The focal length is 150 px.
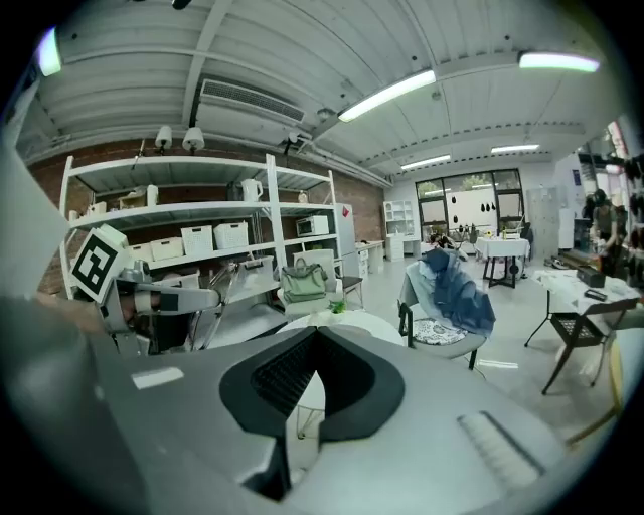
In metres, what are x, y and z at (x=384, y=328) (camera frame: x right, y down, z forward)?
(0.250, 0.289, 0.526)

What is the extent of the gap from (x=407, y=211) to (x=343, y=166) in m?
2.608

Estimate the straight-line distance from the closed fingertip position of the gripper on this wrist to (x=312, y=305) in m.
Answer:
1.259

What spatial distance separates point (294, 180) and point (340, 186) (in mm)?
1724

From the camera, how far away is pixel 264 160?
6.818ft

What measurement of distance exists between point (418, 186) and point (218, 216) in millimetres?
5396

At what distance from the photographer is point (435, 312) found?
79.2 centimetres

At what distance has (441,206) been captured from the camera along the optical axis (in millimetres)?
3895

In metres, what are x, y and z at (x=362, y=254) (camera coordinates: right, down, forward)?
(0.822, 0.029, 2.867)

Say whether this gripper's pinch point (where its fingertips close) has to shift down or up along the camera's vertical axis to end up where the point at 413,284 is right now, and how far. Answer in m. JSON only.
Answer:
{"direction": "down", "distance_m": 0.148}

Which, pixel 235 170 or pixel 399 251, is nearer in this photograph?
pixel 235 170

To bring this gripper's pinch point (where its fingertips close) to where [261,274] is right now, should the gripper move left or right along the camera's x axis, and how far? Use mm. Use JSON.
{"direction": "left", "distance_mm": 566}

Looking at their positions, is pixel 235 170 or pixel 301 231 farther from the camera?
pixel 301 231

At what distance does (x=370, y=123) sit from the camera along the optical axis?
206.3cm

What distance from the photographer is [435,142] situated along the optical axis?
231.4 centimetres

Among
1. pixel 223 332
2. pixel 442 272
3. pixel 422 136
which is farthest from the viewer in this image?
pixel 422 136

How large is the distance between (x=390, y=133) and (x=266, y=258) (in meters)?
3.153

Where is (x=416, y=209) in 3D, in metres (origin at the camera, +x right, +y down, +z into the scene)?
(3.029, -1.381, 4.251)

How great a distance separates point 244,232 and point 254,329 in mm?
996

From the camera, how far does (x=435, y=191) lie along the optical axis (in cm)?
391.3

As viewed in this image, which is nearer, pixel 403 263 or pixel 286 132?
pixel 286 132

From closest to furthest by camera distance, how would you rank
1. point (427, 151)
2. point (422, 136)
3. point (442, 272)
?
point (442, 272)
point (422, 136)
point (427, 151)

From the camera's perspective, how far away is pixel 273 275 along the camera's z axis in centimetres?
146.2

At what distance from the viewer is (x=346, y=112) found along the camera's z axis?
1389 millimetres

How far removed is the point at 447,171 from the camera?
11.222 ft

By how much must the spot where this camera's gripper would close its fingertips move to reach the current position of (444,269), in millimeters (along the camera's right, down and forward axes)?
(761, 42, 667)

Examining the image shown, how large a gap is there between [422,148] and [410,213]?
2.070 meters
